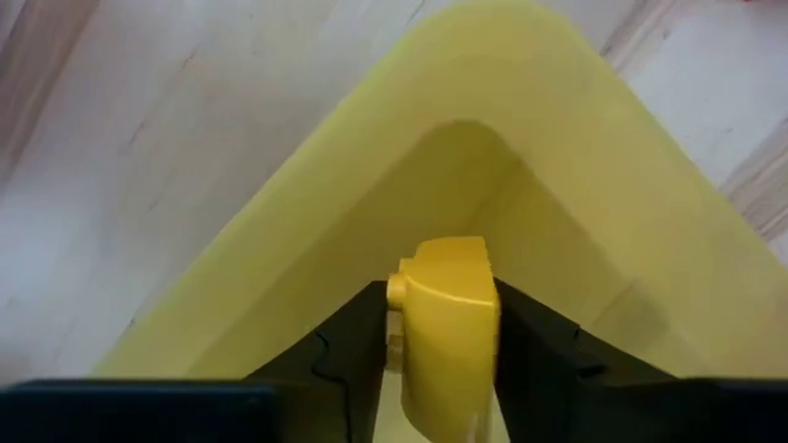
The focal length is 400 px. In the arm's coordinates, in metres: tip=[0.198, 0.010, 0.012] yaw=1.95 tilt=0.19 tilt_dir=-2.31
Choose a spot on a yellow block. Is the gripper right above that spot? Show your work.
Yellow block: at (445, 323)
Going straight down, the gripper lands at: (434, 295)
Offset right in the picture ≈ 0.002 m
Offset up in the picture ≈ 0.006 m, ignoring height (the point only appears below the landing spot because of the viewpoint)
Picture right, in the arm's axes = (cos(yaw), sin(yaw)) = (cos(1.95), sin(1.95)) = (-0.370, 0.929)
Picture up, in the arm's axes = (-sin(yaw), cos(yaw)) = (-0.929, -0.370)
Move = offset right · picture right + offset up · picture up = 0.002 · (-0.370, 0.929) + 0.006 · (-0.929, -0.370) = (-0.006, 0.000) m
Goal = tip + move = (0.198, 0.010) + (-0.006, 0.000) = (0.192, 0.010) m
Length of the move = √((-0.006)² + 0.000²) = 0.006 m
Lined up (within 0.02 m)? 0.006 < 0.02, so yes
